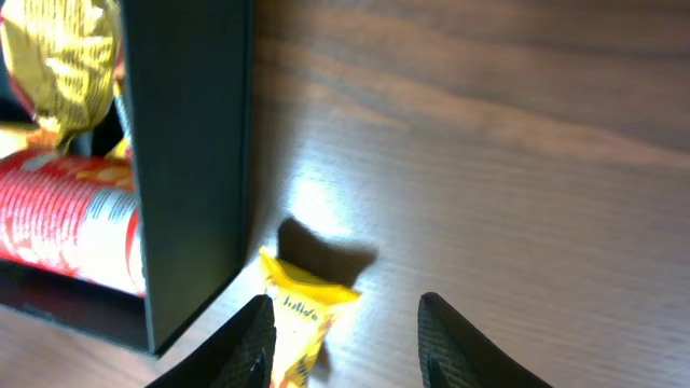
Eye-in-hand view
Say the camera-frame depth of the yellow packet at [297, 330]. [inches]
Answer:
The yellow packet at [297, 330] lies at roughly 7.8 in from the camera.
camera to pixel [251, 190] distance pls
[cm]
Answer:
In camera coordinates, pixel [251, 190] has a depth of 21.3 cm.
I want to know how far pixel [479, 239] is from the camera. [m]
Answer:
The depth of pixel [479, 239] is 0.188 m.
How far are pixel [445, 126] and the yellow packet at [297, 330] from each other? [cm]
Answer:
distance from pixel [445, 126] to the yellow packet at [297, 330] is roughly 13.7 cm
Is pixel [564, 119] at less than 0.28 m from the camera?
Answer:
yes
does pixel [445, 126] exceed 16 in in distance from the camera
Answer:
no
